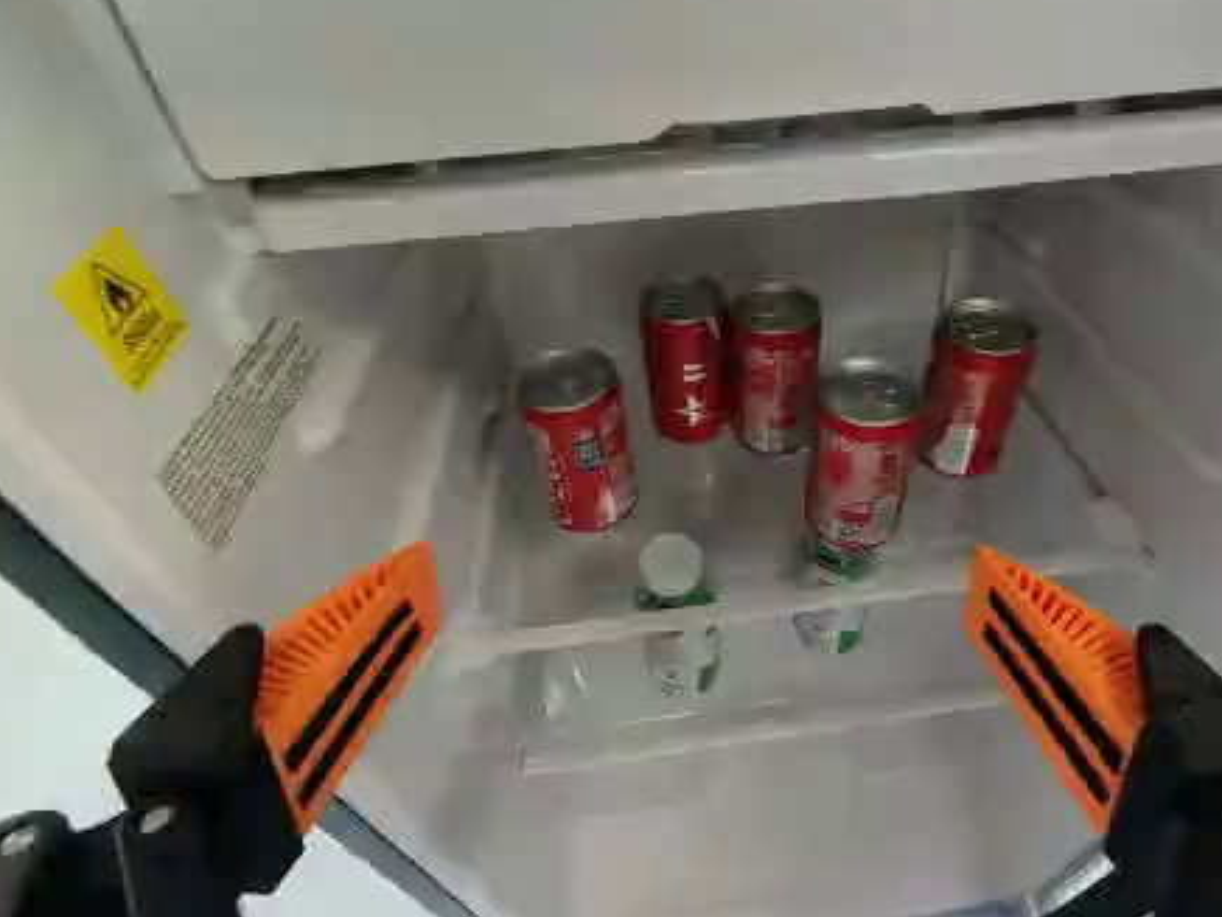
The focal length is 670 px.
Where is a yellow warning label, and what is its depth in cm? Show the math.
Position in the image: (124, 307)
Endpoints: (88, 336), (162, 281)
Span in the image = sqrt((162 - 88)^2 + (336 - 281)^2) = 92 px
Physical span: about 2.4 cm
Distance = focal length * physical span / span in the image = 670 * 2.4 / 92 = 17.5 cm
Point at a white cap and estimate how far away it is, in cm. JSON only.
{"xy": [674, 570], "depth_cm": 42.6}
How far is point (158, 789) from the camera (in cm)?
10.0
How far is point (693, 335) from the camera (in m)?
0.41
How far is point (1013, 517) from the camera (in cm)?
42.9
